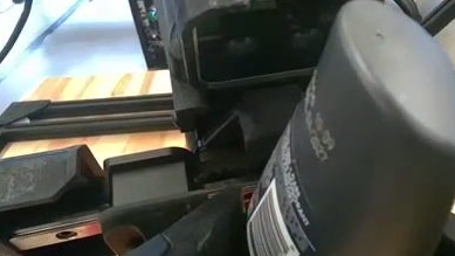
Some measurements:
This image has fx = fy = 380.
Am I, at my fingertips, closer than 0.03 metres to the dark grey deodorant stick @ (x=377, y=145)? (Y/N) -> N
